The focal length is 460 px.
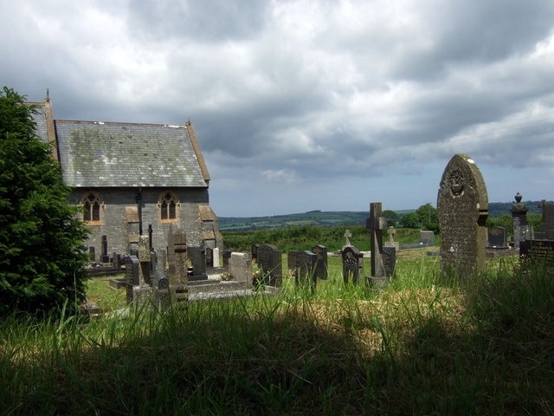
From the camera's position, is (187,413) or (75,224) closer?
(187,413)

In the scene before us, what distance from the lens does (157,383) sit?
2980 millimetres

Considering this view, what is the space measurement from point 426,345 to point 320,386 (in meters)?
0.98

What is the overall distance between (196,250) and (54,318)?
35.2 feet

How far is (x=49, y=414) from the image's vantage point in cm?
272

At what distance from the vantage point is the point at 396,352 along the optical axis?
344 cm

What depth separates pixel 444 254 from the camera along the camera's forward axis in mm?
10586

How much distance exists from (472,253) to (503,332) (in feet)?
21.0

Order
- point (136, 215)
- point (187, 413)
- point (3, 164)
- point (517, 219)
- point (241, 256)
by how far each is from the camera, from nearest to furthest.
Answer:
point (187, 413) → point (3, 164) → point (241, 256) → point (517, 219) → point (136, 215)

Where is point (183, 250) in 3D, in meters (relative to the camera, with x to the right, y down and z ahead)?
(-2.03, 0.91, 10.00)

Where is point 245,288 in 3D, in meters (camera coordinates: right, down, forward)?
(-0.98, 2.50, 14.43)

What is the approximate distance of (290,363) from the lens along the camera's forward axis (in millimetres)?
3221

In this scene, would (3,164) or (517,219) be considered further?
(517,219)

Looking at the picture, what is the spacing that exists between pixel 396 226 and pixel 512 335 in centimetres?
4506

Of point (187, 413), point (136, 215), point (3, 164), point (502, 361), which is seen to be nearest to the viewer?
point (187, 413)

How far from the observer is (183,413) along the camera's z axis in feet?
8.89

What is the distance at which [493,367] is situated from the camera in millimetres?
3170

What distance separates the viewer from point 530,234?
20156 millimetres

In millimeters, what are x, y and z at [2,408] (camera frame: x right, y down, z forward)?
(-1639, 1195, 2762)

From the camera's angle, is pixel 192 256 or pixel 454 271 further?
pixel 192 256

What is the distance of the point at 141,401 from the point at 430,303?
8.59 ft

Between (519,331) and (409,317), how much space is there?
85 cm

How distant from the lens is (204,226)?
32375mm
